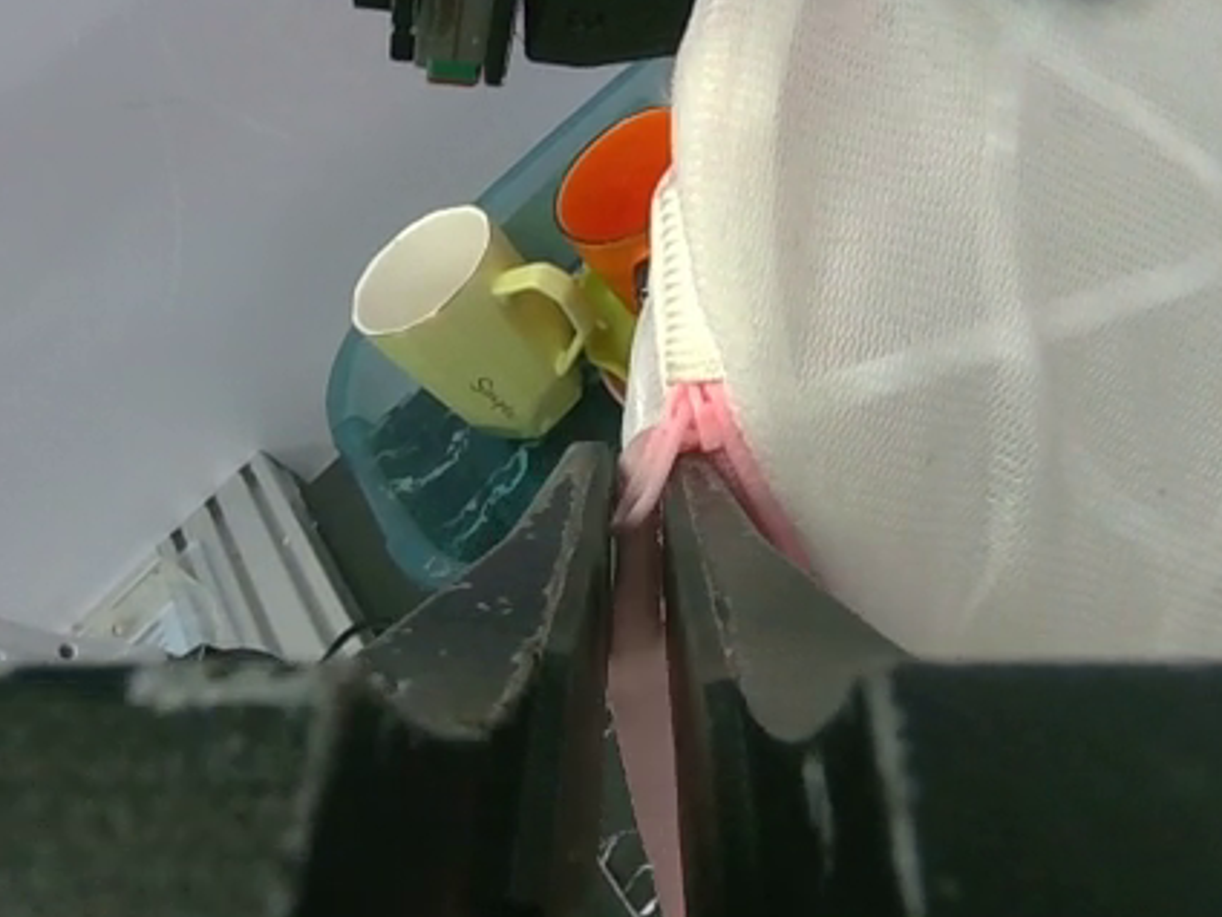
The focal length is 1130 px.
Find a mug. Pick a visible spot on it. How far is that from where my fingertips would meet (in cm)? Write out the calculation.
Where the fingertips would meet: pixel (629, 474), depth ~ 14.9 cm
Mug: pixel (465, 315), depth ~ 52.9 cm
Forward = object depth - fingertip depth = 52.9 - 14.9 = 38.0 cm
Right of the fingertips ~ -8.1 cm
Down from the fingertips ~ -2.5 cm
Straight-line distance = sqrt(forward**2 + right**2 + down**2) = sqrt(38.0**2 + (-8.1)**2 + (-2.5)**2) = 38.9 cm
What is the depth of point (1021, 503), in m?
0.141
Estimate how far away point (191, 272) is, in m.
0.656
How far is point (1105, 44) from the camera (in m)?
0.148
